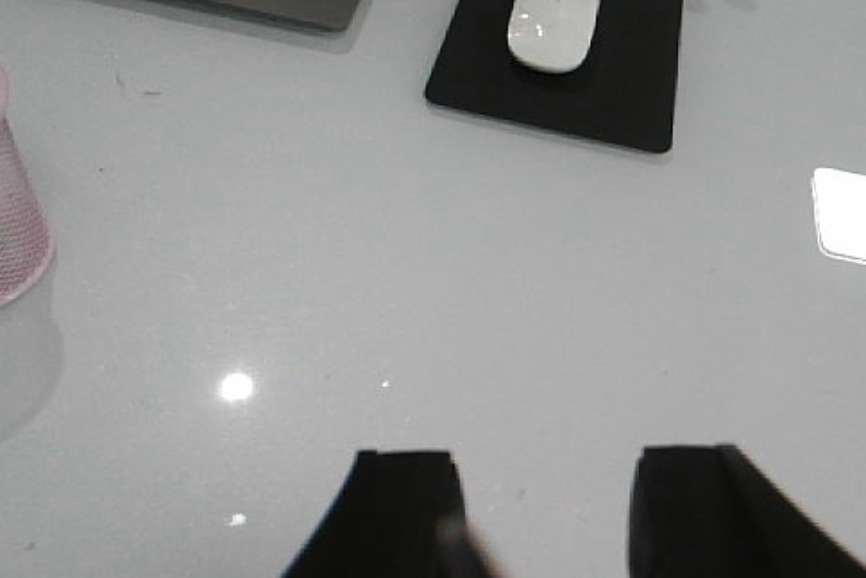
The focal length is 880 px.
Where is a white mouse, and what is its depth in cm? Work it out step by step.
Pixel: (555, 9)
Edge pixels: (510, 14), (592, 34)
Size in the image = √((592 − 510)² + (34 − 14)²) = 84 px
Actual size ≈ 5.8 cm
Distance from the camera = focal length × actual size / size in the image = 880 × 5.8 / 84 = 60.8 cm
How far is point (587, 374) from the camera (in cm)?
44.9
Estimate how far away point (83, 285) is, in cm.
43.7
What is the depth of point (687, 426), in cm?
43.9
